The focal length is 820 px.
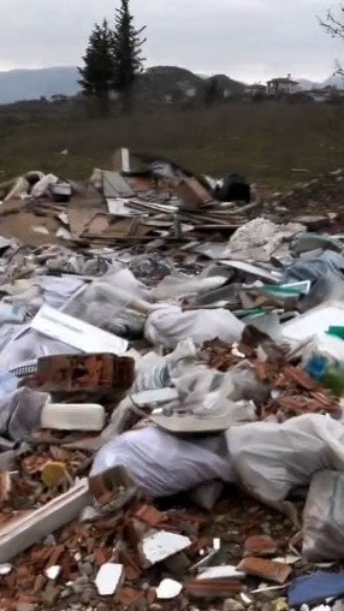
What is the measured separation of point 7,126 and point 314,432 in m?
17.5

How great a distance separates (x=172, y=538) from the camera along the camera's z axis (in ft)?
9.84

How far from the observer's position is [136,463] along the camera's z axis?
3237 mm

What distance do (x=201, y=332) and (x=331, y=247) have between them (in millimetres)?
2777

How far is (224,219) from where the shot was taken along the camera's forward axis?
32.0 feet

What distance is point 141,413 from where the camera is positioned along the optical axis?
3.80 meters

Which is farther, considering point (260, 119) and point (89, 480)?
point (260, 119)

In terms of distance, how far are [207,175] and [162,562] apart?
11128mm

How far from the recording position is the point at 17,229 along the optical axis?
9.25 metres

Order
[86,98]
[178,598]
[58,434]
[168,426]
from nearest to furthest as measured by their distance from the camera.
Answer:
1. [178,598]
2. [168,426]
3. [58,434]
4. [86,98]

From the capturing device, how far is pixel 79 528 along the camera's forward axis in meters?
3.16

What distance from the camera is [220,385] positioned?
386cm

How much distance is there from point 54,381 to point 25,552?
4.17 ft

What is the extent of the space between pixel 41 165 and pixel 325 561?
13.5 metres

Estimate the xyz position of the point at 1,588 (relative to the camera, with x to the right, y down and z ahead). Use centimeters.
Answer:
(-62, 103, 299)

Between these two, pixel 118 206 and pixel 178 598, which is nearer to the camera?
pixel 178 598

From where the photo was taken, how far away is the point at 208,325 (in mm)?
4990

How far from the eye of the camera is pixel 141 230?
9222 millimetres

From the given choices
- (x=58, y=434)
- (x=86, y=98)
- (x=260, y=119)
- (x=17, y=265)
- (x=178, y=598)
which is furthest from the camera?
(x=86, y=98)

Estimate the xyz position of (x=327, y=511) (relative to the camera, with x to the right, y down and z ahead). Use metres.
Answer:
(0.55, 0.73, 2.86)

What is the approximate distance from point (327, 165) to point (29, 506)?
11896mm

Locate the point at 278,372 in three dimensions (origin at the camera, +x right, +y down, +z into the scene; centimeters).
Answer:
(53, 33, 404)

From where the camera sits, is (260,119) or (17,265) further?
(260,119)
